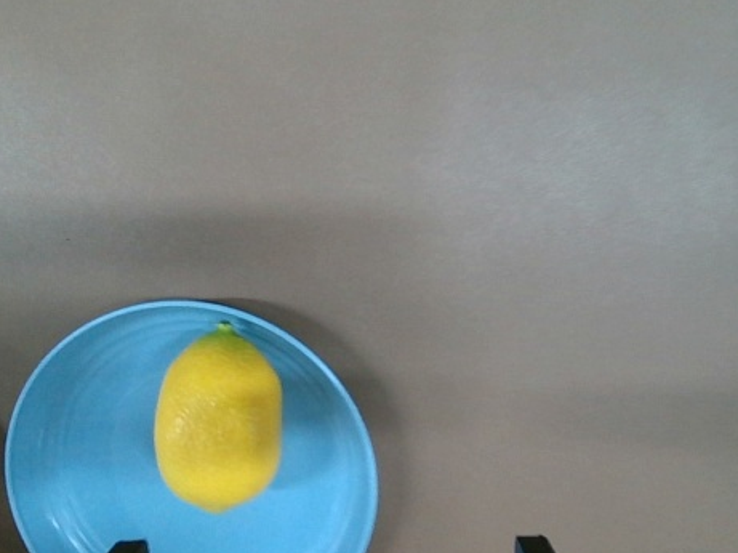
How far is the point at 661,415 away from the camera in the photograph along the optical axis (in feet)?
1.081

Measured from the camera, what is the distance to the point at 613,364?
1.076ft

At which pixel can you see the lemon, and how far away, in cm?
(218, 422), 27.8 cm

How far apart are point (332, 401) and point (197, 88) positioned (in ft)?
0.574

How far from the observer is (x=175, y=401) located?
282mm

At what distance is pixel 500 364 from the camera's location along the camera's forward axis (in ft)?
1.087

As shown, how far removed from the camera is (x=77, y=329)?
310mm

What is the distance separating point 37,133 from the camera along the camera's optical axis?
1.083 feet

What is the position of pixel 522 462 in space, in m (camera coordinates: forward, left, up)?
(0.336, -0.085, -0.103)

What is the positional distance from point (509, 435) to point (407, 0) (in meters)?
0.231

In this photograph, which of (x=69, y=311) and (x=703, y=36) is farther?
(x=69, y=311)

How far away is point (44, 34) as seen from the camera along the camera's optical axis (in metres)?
0.325

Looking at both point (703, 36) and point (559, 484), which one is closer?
point (703, 36)

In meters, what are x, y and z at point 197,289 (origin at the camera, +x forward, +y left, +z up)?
(0.335, 0.092, -0.007)

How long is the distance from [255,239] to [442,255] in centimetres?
9.9

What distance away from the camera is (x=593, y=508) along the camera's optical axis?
1.105 ft

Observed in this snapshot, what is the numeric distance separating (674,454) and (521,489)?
0.086m
